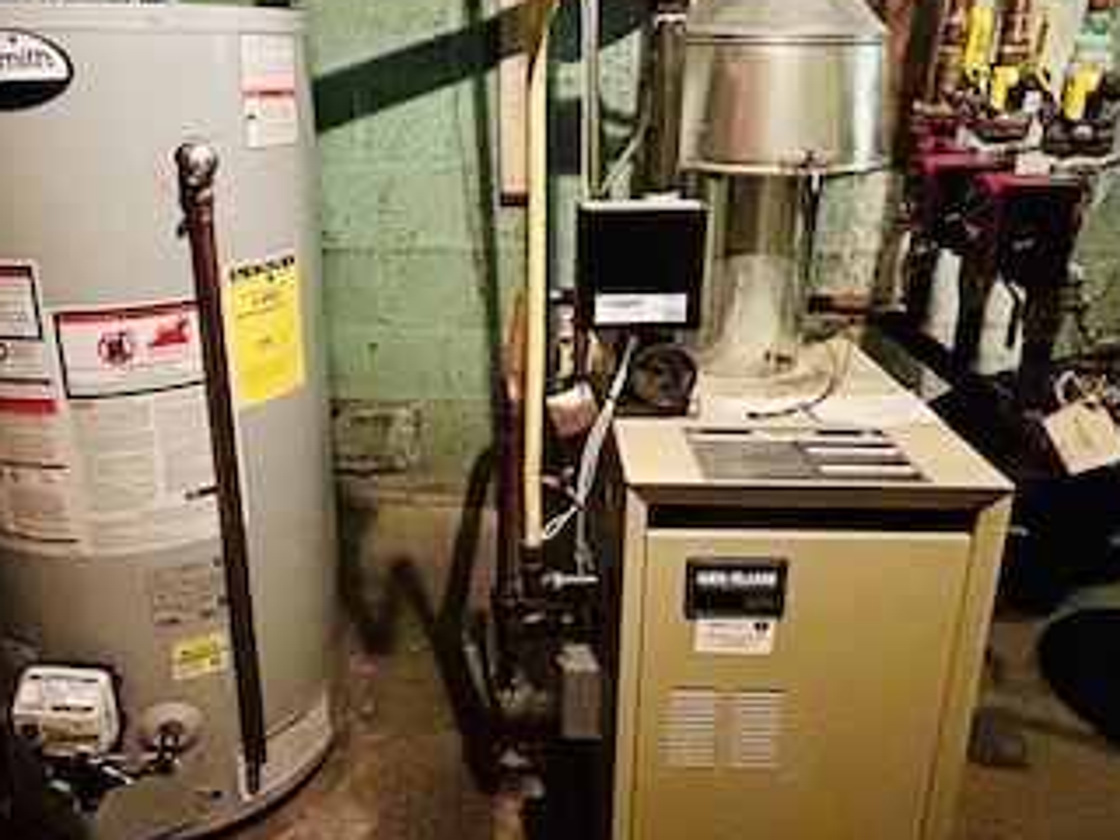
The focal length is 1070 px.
Question: Which is the far one, the vertical copper pipe at (222, 442) or point (498, 204)?
Answer: point (498, 204)

Question: Which is the far one, the gas water heater or point (474, 201)?
Answer: point (474, 201)

Question: Which is the far one, point (880, 719) or point (386, 78)?
Answer: point (386, 78)

Question: How far apart, point to point, are point (498, 204) and the vertical copper pipe at (222, 442)?
Answer: 0.95 metres

